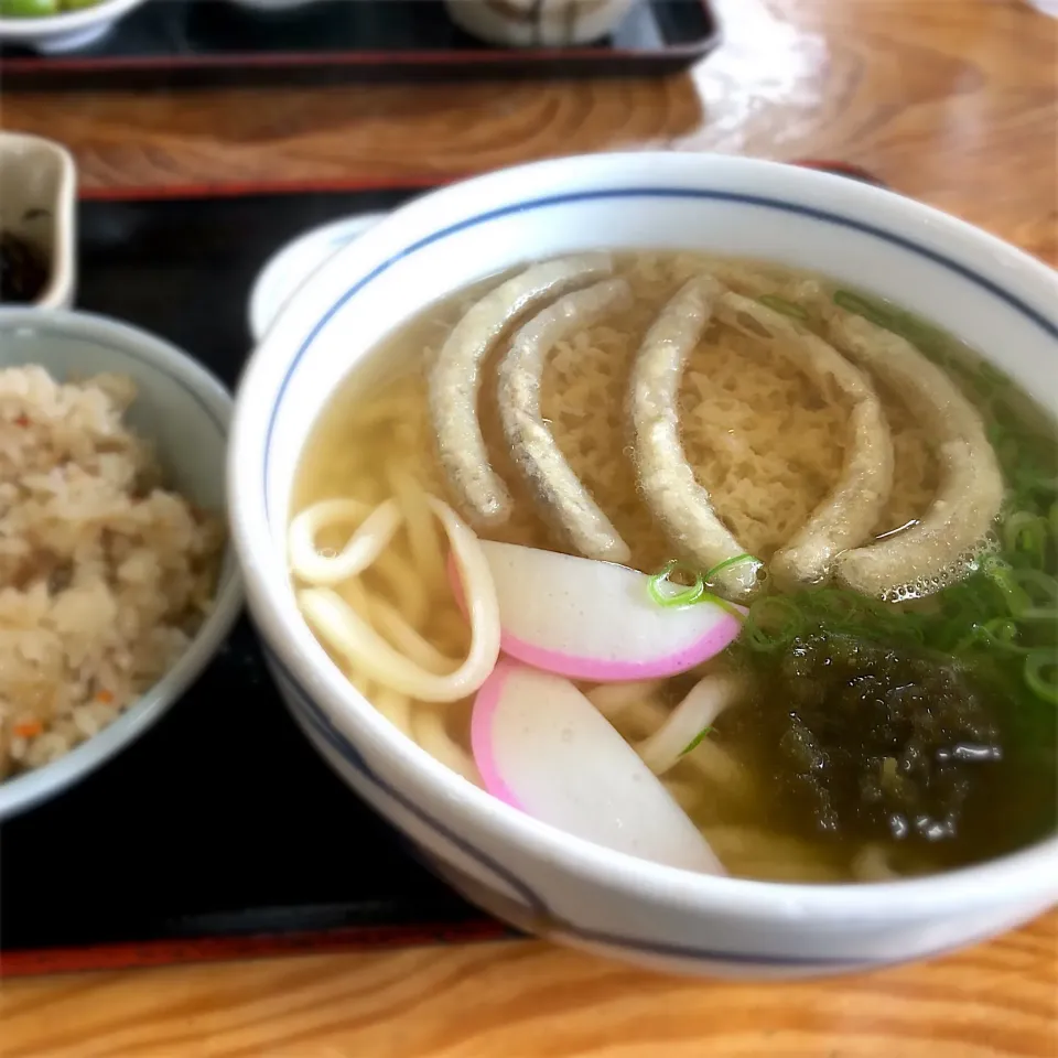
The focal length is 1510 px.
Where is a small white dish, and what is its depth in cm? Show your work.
Position in the image: (299, 267)
Edges: (248, 315), (384, 213)
Size in pixels = sqrt((384 - 248)^2 + (315 - 213)^2) = 170 px
Actual size: about 4.8 cm
Distance from the camera = focal length * actual size / size in pixels = 1510 * 4.8 / 170 = 42.6 cm
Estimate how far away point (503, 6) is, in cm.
52.6
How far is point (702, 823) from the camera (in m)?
0.32
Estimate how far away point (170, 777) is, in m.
0.35
